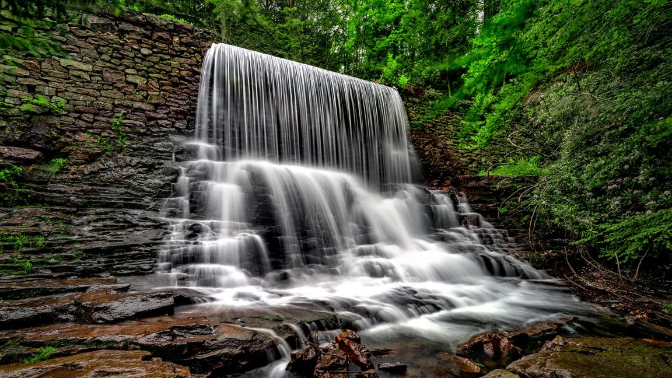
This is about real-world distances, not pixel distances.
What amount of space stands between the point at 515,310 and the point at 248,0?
36.8 ft

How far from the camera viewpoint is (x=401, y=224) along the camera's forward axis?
7168 mm

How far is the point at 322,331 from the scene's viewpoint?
2590mm

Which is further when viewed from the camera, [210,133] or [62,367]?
[210,133]

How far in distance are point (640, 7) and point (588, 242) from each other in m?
3.59

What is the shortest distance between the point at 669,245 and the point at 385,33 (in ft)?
44.2

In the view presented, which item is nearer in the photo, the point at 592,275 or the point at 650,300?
the point at 650,300

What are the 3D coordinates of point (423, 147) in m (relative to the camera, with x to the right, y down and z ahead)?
(3.47, -1.66, 10.97)

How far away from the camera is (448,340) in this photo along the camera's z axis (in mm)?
2725

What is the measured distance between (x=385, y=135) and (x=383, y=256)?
5895 millimetres

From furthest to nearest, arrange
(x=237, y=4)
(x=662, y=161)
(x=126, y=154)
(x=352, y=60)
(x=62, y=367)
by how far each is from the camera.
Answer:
(x=352, y=60) > (x=237, y=4) > (x=126, y=154) > (x=662, y=161) > (x=62, y=367)

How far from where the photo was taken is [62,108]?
213 inches

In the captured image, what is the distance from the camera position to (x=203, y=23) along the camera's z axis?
10812 mm

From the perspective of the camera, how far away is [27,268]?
2.98 m

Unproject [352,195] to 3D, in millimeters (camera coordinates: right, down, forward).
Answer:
(418, 154, 6922)

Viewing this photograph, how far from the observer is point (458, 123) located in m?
11.8

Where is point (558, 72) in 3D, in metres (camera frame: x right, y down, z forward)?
(5.16, -2.71, 6.38)

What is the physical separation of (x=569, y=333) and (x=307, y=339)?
2.78 meters

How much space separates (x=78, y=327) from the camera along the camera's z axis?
7.01 feet

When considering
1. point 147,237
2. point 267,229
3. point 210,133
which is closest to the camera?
point 147,237

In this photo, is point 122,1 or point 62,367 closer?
point 62,367

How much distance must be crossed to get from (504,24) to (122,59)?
10241 mm

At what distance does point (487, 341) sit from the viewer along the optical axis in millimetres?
2527
